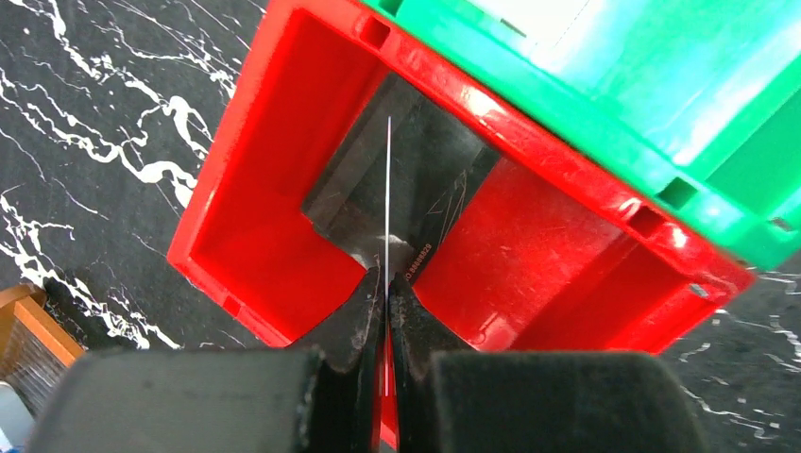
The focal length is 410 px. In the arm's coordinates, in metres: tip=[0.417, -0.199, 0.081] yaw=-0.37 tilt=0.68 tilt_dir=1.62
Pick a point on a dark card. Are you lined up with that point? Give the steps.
Dark card: pixel (444, 209)
Spot straight below the gripper: (423, 238)
Offset right in the image ≈ 0.010 m
Offset up in the image ≈ 0.016 m
Image right, in the arm's axes = (cos(yaw), sin(yaw)) = (cos(-0.37), sin(-0.37)) = (0.932, -0.362)
Image up, in the arm's axes = (-sin(yaw), cos(yaw)) = (0.362, 0.932)
Move = offset right × image right + offset up × image up = 0.010 × (0.932, -0.362) + 0.016 × (0.362, 0.932) = (0.015, 0.011) m
New position = tip + move = (0.417, -0.199) + (0.015, 0.011) = (0.432, -0.188) m
Distance to move = √(0.015² + 0.011²) = 0.019 m
Lined up (within 0.02 m)? 0.019 < 0.02, so yes
